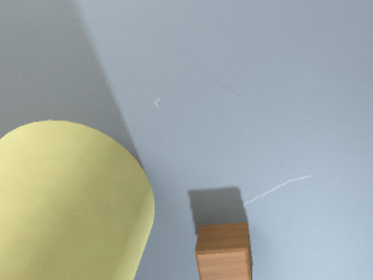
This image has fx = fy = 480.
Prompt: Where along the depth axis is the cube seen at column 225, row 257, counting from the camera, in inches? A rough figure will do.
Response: Approx. 8 inches

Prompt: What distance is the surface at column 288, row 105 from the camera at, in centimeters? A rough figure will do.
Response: Approx. 19 centimeters

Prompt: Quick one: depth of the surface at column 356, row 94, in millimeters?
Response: Approx. 185 millimeters

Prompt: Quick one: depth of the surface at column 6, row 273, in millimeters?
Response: Approx. 123 millimeters

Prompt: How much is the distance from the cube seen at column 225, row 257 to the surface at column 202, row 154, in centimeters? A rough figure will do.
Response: Approx. 4 centimeters

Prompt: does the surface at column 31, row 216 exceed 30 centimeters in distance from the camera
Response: No

